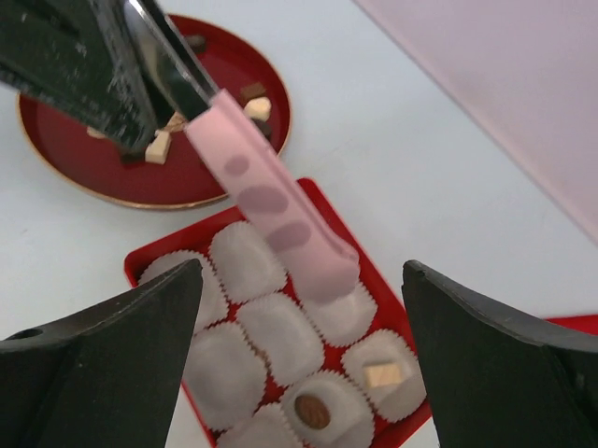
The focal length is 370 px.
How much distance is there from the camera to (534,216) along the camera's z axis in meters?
0.52

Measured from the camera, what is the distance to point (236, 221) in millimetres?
382

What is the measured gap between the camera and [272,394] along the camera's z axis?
323mm

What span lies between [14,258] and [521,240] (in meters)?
0.59

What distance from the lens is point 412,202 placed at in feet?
1.58

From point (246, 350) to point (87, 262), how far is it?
0.579 feet

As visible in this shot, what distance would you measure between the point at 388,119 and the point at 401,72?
0.397ft

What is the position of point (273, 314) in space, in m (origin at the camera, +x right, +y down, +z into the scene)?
(-0.029, 0.086, 0.358)

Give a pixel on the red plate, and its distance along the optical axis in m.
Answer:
(187, 179), 0.411 m

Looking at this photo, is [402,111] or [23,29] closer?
[23,29]

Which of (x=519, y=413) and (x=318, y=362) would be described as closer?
(x=519, y=413)

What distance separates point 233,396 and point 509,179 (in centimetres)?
49.1

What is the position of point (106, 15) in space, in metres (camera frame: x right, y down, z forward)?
(-0.053, -0.056, 0.096)

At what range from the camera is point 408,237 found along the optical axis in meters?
0.45

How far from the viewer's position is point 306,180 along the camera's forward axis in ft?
1.24

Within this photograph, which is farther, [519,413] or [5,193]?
[5,193]

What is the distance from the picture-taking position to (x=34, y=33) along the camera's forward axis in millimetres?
96

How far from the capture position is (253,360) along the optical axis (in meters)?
0.33
